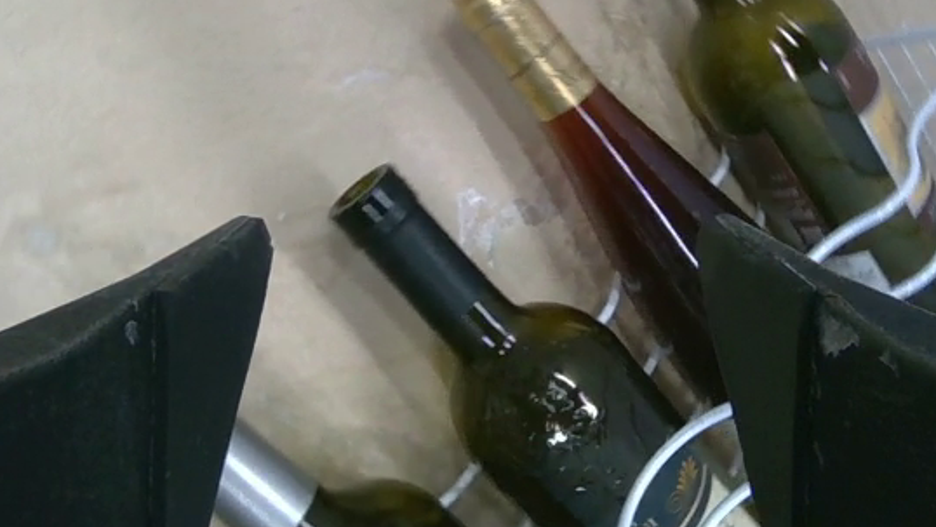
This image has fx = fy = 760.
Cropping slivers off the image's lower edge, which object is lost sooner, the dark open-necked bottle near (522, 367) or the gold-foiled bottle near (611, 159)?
the dark open-necked bottle
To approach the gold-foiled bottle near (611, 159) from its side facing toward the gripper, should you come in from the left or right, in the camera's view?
left
